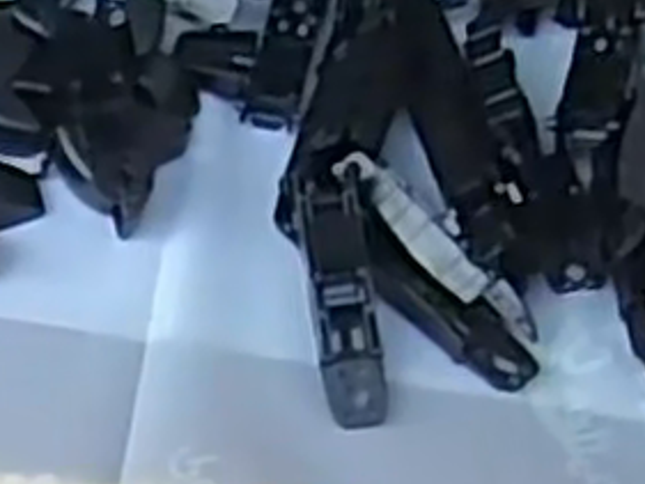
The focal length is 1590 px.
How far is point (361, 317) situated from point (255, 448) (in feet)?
0.14

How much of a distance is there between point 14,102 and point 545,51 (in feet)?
0.51

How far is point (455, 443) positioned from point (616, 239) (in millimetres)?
68

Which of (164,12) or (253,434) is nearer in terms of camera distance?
(253,434)

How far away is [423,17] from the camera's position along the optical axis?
458 mm

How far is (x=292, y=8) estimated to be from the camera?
0.46 m

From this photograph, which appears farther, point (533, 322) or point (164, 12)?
point (164, 12)

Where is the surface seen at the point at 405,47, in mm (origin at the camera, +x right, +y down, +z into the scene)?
(22, -54, 444)

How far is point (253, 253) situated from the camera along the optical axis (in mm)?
409

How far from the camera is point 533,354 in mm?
403

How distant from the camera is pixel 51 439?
37.4 centimetres

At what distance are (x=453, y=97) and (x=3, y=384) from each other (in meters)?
0.14

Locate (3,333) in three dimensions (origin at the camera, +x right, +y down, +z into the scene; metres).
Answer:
(-0.079, 0.023, 0.388)

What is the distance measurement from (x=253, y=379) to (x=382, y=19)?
11.1cm

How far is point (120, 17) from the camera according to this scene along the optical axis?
0.44m

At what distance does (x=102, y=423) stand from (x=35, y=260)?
0.163 feet

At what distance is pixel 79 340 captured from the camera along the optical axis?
0.39 metres

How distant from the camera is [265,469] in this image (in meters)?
0.38

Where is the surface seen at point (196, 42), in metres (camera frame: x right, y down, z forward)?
(-0.035, -0.056, 0.440)

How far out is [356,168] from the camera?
1.356ft

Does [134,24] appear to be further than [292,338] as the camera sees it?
Yes
